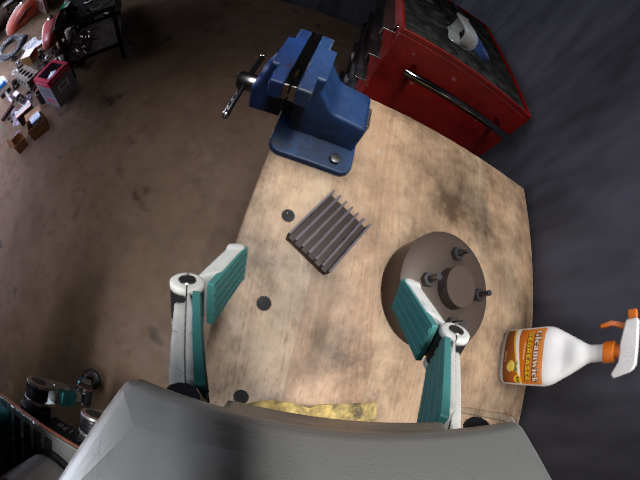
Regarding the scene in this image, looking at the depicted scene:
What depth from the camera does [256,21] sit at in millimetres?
1725

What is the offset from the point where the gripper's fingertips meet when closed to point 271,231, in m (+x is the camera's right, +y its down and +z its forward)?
(-0.065, -0.041, 0.183)

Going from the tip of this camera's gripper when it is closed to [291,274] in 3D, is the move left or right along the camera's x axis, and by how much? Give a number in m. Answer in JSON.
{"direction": "left", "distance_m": 0.038}

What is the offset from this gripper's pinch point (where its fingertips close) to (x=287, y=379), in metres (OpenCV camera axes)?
(-0.041, 0.140, 0.134)

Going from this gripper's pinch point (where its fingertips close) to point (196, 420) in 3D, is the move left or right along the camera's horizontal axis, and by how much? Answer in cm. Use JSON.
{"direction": "left", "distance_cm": 2.4}

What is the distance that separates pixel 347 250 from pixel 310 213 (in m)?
0.066

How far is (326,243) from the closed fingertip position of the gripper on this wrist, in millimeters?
187

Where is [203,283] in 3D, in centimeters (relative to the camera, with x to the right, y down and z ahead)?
(-5.3, 2.0, 11.8)

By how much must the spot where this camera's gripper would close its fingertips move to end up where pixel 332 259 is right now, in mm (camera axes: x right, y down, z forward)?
(14, -5, 182)

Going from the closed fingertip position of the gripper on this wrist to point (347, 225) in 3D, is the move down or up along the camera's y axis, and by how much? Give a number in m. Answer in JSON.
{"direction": "up", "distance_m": 0.048}

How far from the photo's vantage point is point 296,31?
180.3cm

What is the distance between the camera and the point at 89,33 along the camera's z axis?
111.6 centimetres

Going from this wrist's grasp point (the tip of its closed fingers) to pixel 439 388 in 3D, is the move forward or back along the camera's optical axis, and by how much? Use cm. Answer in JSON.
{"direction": "back", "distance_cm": 8.5}

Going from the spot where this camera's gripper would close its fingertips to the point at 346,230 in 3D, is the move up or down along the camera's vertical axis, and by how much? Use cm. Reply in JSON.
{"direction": "up", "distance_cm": 4.2}

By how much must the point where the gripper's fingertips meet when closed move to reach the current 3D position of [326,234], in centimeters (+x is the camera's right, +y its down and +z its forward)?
(0.6, -3.6, 17.4)

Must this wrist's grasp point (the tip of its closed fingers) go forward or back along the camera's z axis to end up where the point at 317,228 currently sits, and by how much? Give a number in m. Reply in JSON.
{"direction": "forward", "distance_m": 0.188}

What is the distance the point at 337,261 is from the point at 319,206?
3.03 inches

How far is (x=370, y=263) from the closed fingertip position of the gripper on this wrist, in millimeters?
223

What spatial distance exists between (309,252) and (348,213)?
3.45 inches

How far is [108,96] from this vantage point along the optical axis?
1188mm
